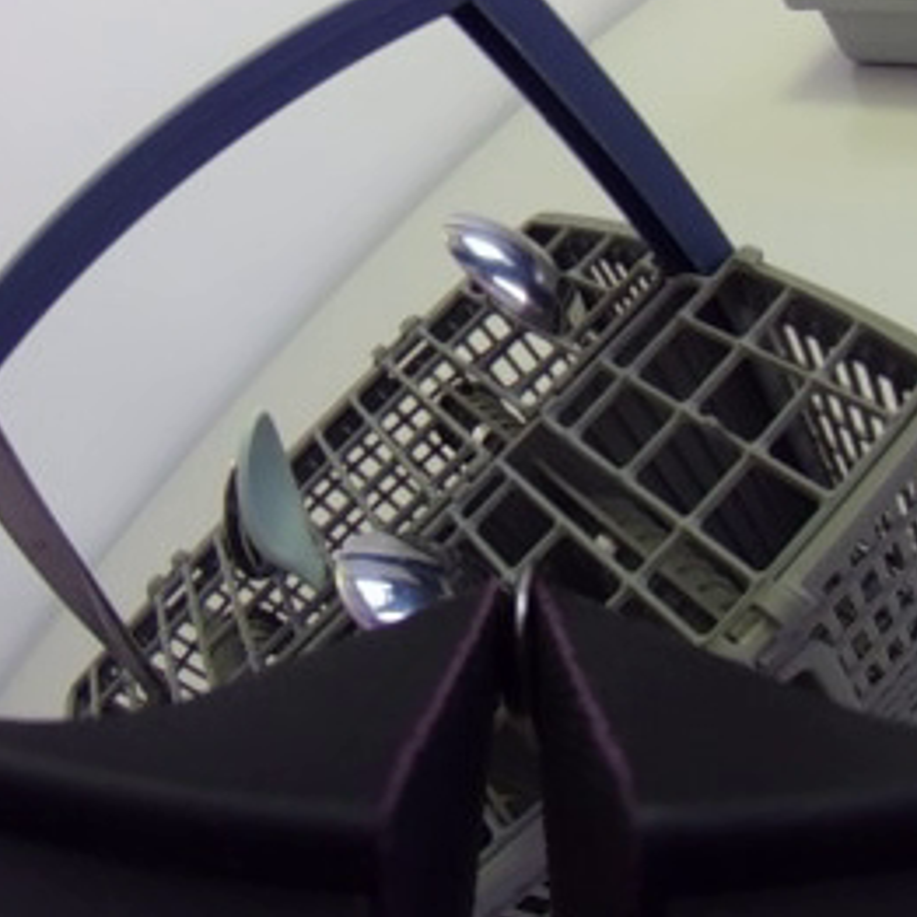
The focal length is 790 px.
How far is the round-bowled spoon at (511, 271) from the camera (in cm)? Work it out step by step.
True span: about 3.5 cm
Edges: (453, 221), (564, 317)
Span in pixels = sqrt((564 - 453)^2 + (317 - 221)^2) = 147 px
Distance from the camera = focal length * true span / span in pixels = 790 * 3.5 / 147 = 18.8 cm
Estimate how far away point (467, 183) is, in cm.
59.8
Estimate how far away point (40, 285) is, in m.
0.108
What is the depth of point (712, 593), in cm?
12.1
